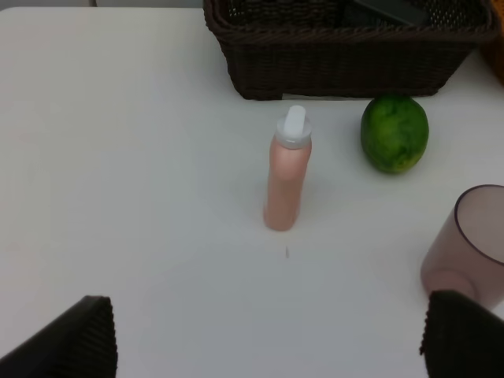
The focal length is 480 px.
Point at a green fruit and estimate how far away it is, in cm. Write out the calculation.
Location: (394, 125)
Opposite edges: (394, 95), (394, 172)
Span in pixels = 172 - 95 = 77 px
Real span ≈ 7.5 cm
Depth = focal length × real span / span in pixels = 480 × 7.5 / 77 = 46.8 cm
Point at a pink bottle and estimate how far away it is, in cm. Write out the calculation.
Location: (291, 143)
Opposite edges: (270, 164), (305, 171)
Span in pixels = √((305 - 270)² + (171 - 164)²) = 36 px
Real span ≈ 2.8 cm
Depth = focal length × real span / span in pixels = 480 × 2.8 / 36 = 37.3 cm
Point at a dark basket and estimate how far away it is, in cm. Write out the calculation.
Location: (284, 46)
Opposite edges: (222, 50), (472, 50)
Span in pixels = 472 - 222 = 250 px
Real span ≈ 25.1 cm
Depth = focal length × real span / span in pixels = 480 × 25.1 / 250 = 48.2 cm
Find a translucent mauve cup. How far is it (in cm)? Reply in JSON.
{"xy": [465, 259], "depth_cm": 33.1}
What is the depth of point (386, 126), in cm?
44.7
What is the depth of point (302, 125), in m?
0.350
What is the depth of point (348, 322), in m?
0.388
